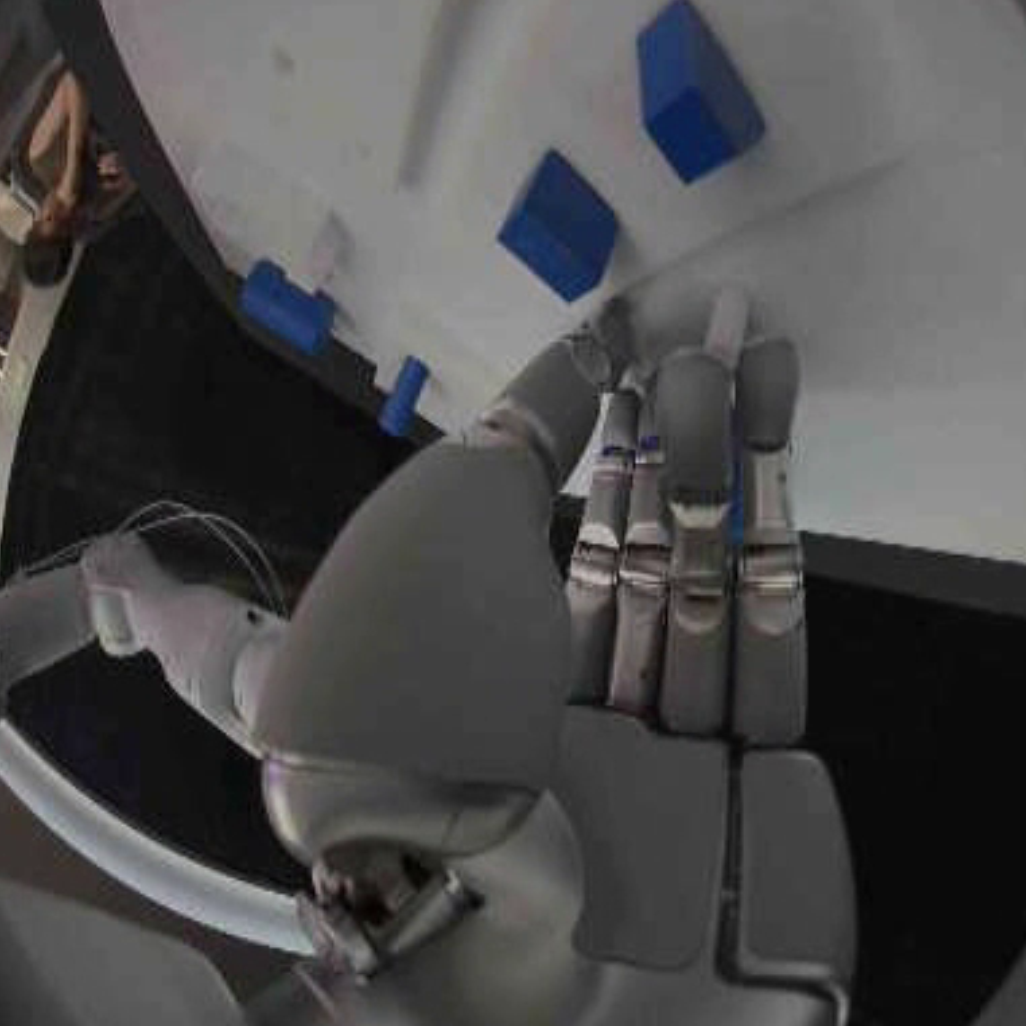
Does the blue block at (556, 222) fit in 1 cm of space side to side?
no

Which one is deeper in the image, the blue cylinder at (394, 416) or the blue block at (556, 222)?
the blue cylinder

